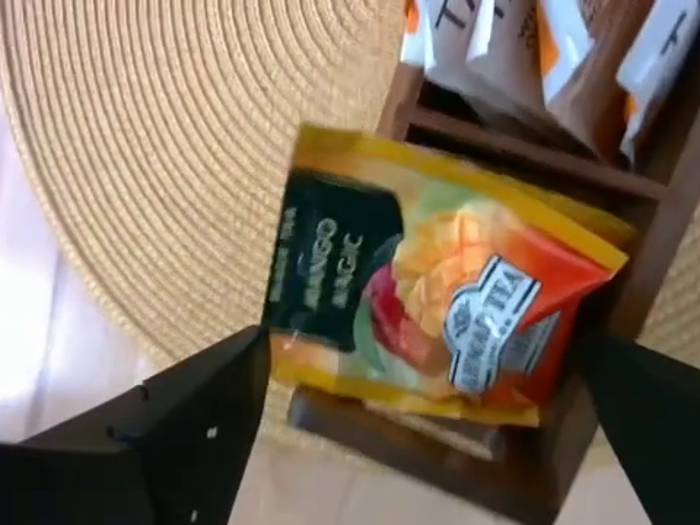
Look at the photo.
Judging by eye, the dark wooden box at column 677, row 175 is 96 mm from the camera.
Ranking point column 168, row 200 and point column 464, row 413 by depth, the farther comes out as point column 168, row 200.
Seen from the camera, the yellow-red-black tea sachet at column 429, row 293 lies at a depth of 103 mm.
From where the picture was taken, point column 597, row 323 is about 102 mm away.
